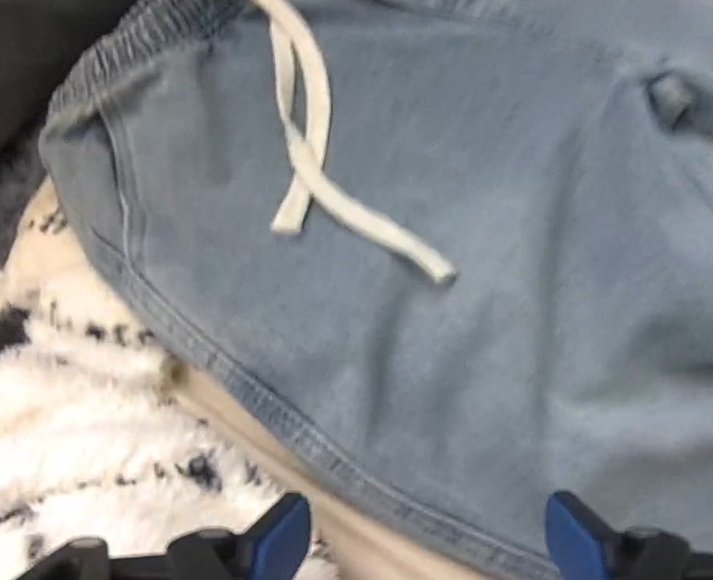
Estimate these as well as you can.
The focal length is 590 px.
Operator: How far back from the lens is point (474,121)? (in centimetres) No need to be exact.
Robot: approx. 29 cm
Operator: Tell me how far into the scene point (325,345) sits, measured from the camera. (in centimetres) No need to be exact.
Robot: approx. 26 cm
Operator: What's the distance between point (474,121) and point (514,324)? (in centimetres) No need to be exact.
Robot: approx. 11 cm
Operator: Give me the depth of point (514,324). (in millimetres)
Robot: approx. 261 mm
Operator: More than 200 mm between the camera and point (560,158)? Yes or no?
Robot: yes
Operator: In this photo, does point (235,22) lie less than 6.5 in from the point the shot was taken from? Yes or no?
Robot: no
